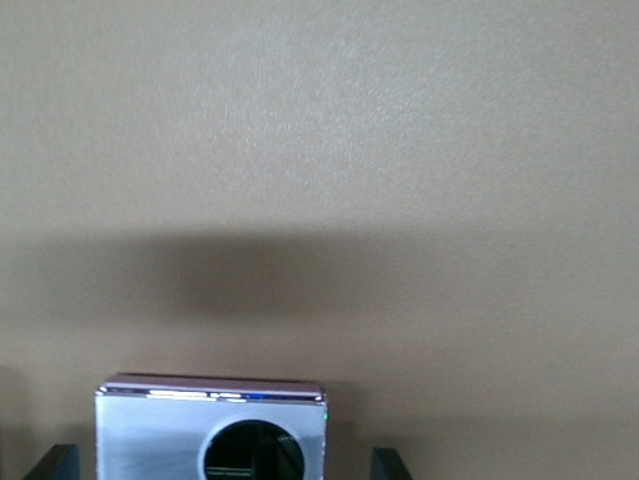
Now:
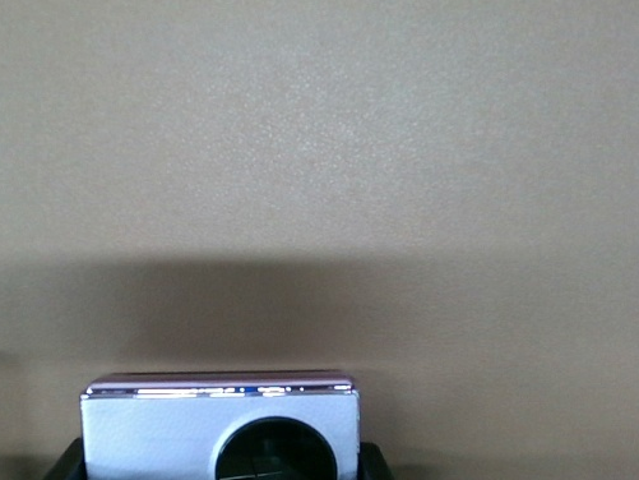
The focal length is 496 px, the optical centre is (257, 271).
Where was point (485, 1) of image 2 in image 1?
[412, 63]
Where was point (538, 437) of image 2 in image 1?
[462, 433]
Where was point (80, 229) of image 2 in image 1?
[68, 262]
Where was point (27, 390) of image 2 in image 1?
[28, 397]
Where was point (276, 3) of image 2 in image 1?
[230, 66]
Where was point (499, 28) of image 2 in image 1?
[424, 86]
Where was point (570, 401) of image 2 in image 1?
[488, 403]
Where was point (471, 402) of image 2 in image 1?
[404, 405]
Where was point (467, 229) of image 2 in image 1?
[399, 259]
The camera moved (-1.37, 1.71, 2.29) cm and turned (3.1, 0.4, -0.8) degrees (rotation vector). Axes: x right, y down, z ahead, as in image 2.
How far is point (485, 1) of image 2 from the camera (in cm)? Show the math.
Same point in image 1: (412, 63)
Lens distortion: small
Without the rotation = (412, 63) rotated by (-3.1, -0.4, 0.8) degrees = (408, 96)
Shift in y = 96 - 1 = 95 px
Pixels from centre = 96 - 271 = -175 px
Depth = (focal length · move down - pixels from centre · move ahead) / shift = (496 · 1.71 - (-175) · 2.29) / 95 = (848.16 - (-400.75)) / 95 = 1248.91 / 95 = 13.1 cm
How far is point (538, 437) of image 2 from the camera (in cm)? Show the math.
Same point in image 1: (462, 433)
Lens distortion: small
Without the rotation = (462, 433) rotated by (-3.1, -0.4, 0.8) degrees = (459, 466)
Shift in x = 459 - 538 = -79 px
Pixels from centre = 459 - 257 = 202 px
Depth = (focal length · move right - pixels from centre · move ahead) / shift = (496 · (-1.37) - 202 · 2.29) / (-79) = (-679.52 - 462.58) / (-79) = -1142.1 / (-79) = 14.5 cm
